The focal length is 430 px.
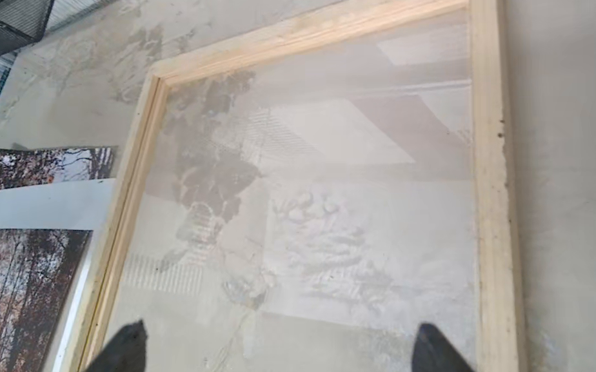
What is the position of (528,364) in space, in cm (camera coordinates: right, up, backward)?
(10.2, -7.2, -21.5)

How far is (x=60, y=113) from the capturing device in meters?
0.58

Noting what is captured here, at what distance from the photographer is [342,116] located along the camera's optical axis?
0.31 metres

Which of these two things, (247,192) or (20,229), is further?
(20,229)

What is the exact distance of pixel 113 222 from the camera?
0.42 m

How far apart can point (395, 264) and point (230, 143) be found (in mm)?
172

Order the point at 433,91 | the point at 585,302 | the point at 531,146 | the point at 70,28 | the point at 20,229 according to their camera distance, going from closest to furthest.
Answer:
1. the point at 585,302
2. the point at 531,146
3. the point at 433,91
4. the point at 20,229
5. the point at 70,28

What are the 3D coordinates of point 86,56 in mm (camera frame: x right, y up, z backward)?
(-308, 177, -597)

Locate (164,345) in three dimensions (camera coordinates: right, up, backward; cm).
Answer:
(-10.1, -10.8, -34.6)

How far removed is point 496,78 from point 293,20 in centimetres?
17.8

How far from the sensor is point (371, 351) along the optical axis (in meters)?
0.26

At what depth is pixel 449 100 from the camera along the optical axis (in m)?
0.27

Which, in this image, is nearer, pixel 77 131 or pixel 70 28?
pixel 77 131

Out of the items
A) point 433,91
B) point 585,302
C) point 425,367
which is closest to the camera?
point 425,367

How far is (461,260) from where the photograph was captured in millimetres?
240

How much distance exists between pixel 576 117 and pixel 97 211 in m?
0.42

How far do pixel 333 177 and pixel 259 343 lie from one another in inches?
4.33

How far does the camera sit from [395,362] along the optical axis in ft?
0.81

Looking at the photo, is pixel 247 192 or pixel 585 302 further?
pixel 247 192

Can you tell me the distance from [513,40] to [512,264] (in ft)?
0.39

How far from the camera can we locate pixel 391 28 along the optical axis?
30.4cm

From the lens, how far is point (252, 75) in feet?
1.23

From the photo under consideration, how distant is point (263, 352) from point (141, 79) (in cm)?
32.7
